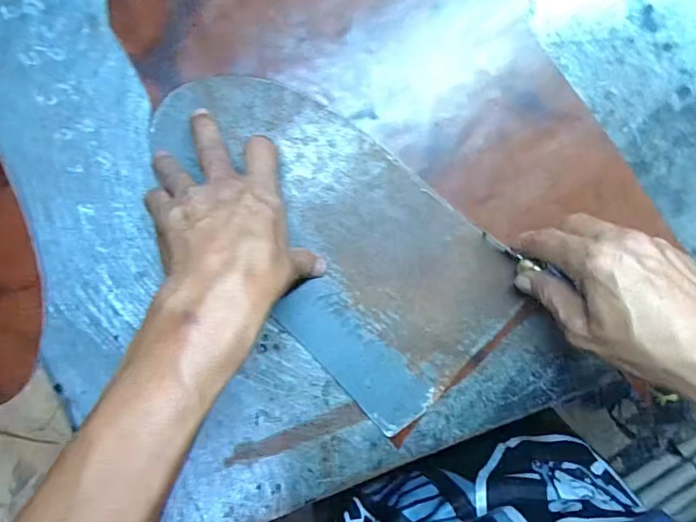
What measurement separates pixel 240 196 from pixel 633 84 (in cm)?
30.6

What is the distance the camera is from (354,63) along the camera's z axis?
36.2cm

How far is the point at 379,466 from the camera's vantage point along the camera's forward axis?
384 mm

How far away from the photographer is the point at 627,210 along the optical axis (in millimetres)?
373

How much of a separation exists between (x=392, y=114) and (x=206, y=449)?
29.1 centimetres

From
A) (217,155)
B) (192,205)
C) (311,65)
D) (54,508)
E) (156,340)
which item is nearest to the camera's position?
(54,508)

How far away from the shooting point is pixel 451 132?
369 mm

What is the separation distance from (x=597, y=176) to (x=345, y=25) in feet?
0.724

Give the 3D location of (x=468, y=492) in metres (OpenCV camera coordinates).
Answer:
(0.107, 0.205, 0.435)

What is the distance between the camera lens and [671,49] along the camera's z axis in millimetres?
371

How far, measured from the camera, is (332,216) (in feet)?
1.217

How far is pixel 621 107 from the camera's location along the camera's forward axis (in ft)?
1.221

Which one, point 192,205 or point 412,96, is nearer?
point 192,205

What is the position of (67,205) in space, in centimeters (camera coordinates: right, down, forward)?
(-20.4, -4.1, 35.8)

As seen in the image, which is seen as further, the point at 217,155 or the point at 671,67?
the point at 671,67

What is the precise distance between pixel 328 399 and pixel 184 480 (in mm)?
129

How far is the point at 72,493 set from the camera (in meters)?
0.198

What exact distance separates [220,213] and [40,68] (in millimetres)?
204

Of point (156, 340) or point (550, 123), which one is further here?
point (550, 123)

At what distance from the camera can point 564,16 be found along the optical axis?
36.5 centimetres

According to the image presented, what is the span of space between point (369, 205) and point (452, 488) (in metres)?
0.272

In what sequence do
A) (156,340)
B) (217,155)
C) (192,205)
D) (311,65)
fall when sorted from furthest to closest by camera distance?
(311,65) → (217,155) → (192,205) → (156,340)

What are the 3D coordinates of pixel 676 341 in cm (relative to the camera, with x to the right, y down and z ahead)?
(16.9, 4.1, 25.2)
